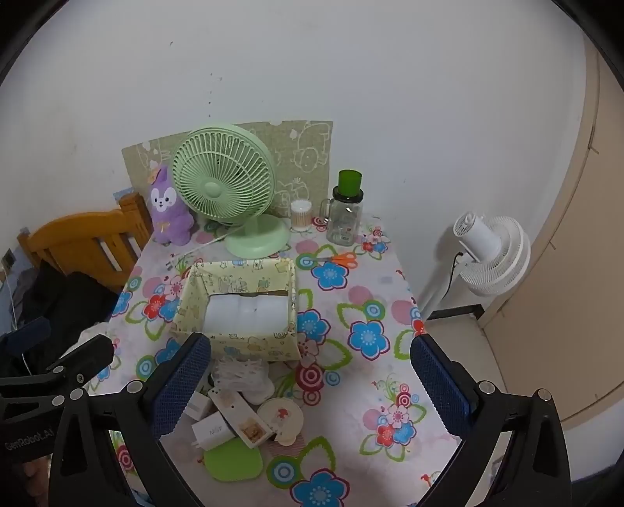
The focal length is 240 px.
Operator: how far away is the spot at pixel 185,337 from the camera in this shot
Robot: 32.5 centimeters.
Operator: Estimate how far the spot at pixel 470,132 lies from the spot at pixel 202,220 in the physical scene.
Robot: 87.1 centimeters.
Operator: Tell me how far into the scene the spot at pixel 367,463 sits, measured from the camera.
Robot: 26.8 centimeters.
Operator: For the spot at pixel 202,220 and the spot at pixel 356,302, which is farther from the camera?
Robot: The spot at pixel 202,220.
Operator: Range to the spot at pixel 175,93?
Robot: 40.6 centimeters.
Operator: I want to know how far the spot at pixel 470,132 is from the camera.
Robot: 51.8 centimeters.
